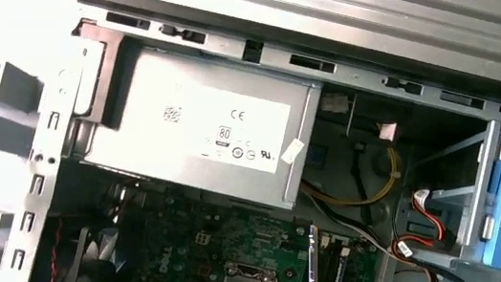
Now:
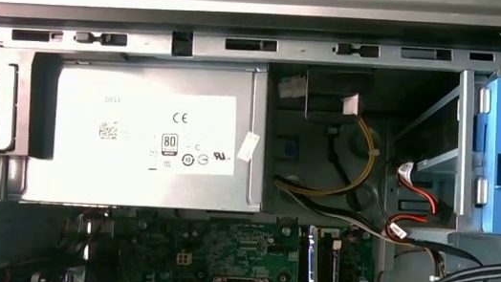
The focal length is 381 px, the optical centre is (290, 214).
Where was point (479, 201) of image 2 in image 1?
[484, 236]
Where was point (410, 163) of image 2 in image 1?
[426, 191]
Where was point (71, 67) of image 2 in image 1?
[149, 52]
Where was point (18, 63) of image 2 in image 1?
[107, 42]
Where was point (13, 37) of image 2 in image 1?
[107, 19]
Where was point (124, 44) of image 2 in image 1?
[202, 42]
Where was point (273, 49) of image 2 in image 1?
[331, 71]
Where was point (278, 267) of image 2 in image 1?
[287, 262]
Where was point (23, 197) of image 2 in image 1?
[85, 158]
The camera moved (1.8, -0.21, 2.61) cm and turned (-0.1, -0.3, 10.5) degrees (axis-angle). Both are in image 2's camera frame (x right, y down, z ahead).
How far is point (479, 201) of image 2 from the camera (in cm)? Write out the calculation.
Same point in image 1: (484, 236)
Lens distortion: small
Corrected for the turn = (484, 236) rotated by (0.1, 0.3, -10.5) degrees = (487, 199)
Shift in x = 487 - 479 = 8 px, too small to triangulate
Depth ≈ 20.0 cm
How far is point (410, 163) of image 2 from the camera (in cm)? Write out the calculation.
Same point in image 1: (426, 191)
Lens distortion: small
Corrected for the turn = (426, 191) rotated by (0.1, 0.3, -10.5) degrees = (422, 166)
Shift in x = 422 - 410 = 12 px
Pixels from centre = 422 - 290 = 132 px
Depth = (focal length * move right - pixels from centre * move ahead) / shift = (381 * 1.8 - 132 * 2.61) / 12 = (685.8 - 344.52) / 12 = 341.28 / 12 = 28.4 cm
